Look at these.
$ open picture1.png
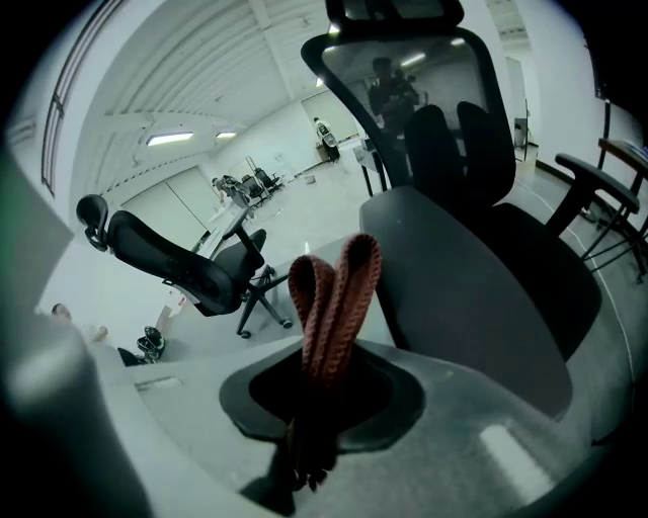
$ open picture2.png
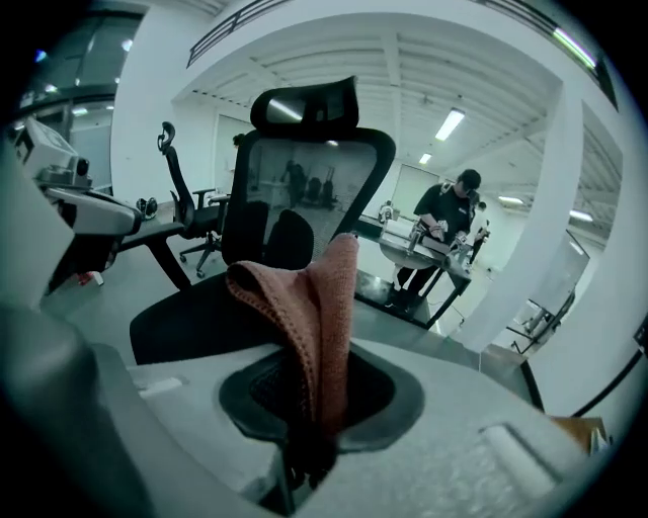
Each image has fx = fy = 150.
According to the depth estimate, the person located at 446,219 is 3.6 feet from the camera.
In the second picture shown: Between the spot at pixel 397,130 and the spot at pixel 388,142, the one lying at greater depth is the spot at pixel 397,130.
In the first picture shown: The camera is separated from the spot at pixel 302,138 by 15.0 feet.
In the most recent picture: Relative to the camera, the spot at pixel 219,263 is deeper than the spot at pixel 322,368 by 4.0 feet.
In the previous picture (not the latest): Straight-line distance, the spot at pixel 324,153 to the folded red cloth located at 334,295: 20.1 feet.
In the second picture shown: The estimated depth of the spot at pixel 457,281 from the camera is 2.9 feet.
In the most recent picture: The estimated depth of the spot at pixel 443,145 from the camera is 8.4 feet.
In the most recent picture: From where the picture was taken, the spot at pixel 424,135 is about 8.5 feet away.
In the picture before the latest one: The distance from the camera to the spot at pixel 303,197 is 11.3 feet.
